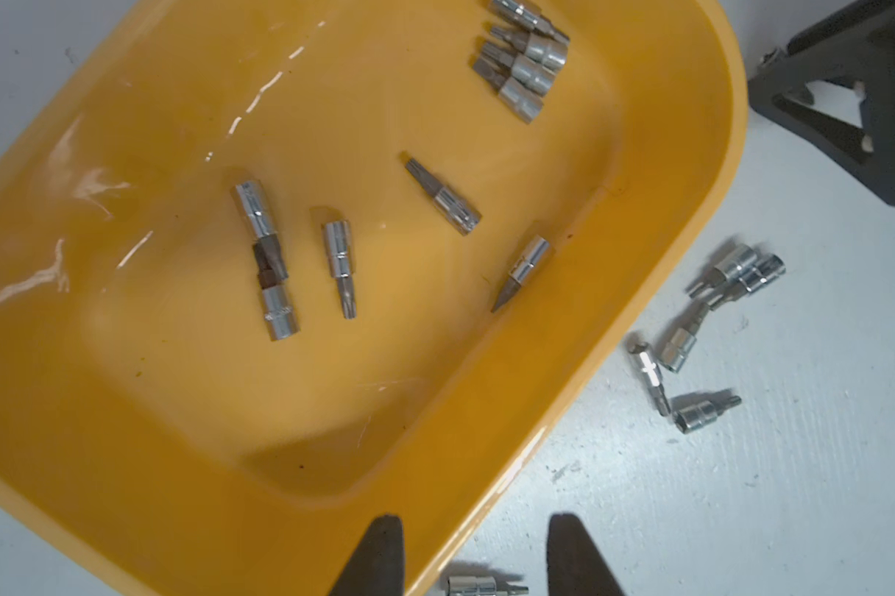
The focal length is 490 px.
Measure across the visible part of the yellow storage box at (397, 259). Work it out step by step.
True size ≈ 17.5 cm
Opposite edges: (118, 24), (570, 404)
Apparent size = √((570 - 118)² + (404 - 24)²) = 591 px
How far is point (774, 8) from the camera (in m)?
0.242
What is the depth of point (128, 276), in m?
0.196
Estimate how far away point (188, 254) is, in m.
0.200
